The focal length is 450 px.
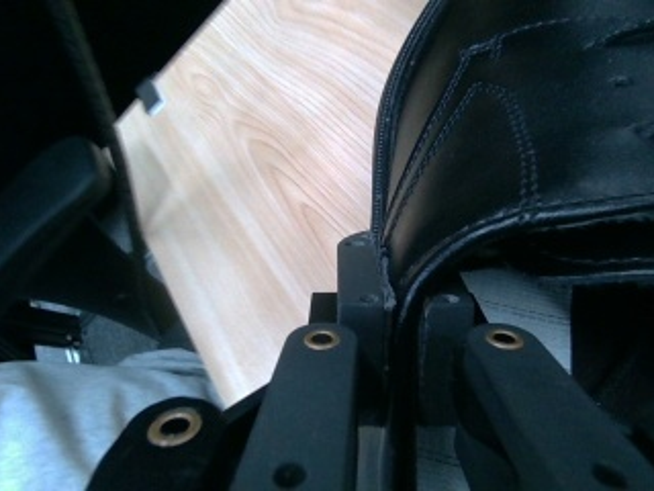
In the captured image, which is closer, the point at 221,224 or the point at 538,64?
the point at 538,64

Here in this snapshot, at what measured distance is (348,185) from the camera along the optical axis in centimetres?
30.5

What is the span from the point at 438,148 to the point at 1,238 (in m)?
0.408

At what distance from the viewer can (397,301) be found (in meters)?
0.086

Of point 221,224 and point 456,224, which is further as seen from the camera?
point 221,224

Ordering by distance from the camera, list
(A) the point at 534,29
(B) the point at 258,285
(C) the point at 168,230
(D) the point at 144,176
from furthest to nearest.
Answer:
(D) the point at 144,176 > (C) the point at 168,230 > (B) the point at 258,285 > (A) the point at 534,29

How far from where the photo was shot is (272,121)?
363 mm

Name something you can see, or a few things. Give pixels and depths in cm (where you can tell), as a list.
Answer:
- wooden table [266, 154]: 35.4 cm
- black lace-up shoe [571, 131]

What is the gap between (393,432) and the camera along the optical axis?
0.275ft

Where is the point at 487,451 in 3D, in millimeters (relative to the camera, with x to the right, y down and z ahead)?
(23, 29, 62)

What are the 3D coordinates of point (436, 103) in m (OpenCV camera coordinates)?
(0.030, -0.039, 0.119)

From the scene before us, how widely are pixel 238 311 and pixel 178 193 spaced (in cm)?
13.6

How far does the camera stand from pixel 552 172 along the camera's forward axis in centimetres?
8.1

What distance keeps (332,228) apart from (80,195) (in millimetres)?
217

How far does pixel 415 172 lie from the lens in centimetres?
10.8

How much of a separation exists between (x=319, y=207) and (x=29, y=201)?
25.9 cm

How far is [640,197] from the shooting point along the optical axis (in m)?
0.074

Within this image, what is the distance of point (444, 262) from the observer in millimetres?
83
